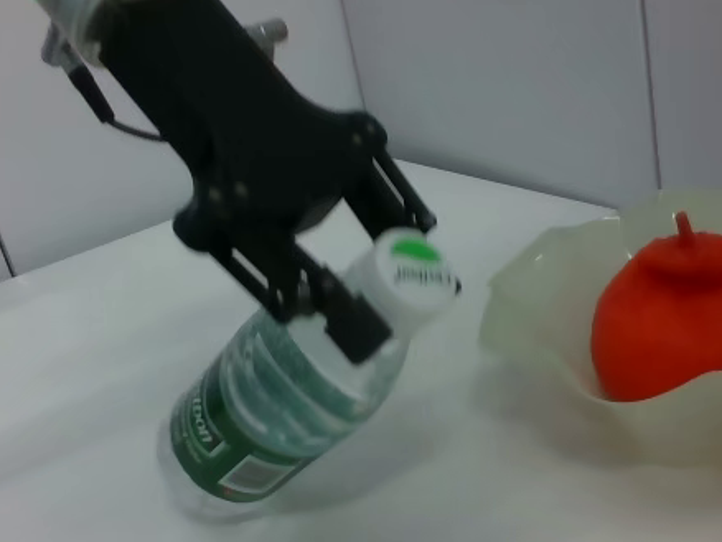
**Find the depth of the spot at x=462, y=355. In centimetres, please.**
Roughly 54.7cm from the viewpoint.

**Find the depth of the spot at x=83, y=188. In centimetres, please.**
Roughly 88.0cm from the viewpoint.

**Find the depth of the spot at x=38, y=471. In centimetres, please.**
Roughly 52.3cm from the viewpoint.

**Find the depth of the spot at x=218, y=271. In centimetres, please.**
Roughly 75.6cm from the viewpoint.

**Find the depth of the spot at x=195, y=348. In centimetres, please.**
Roughly 63.0cm from the viewpoint.

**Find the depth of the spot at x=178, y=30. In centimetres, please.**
Roughly 34.1cm from the viewpoint.

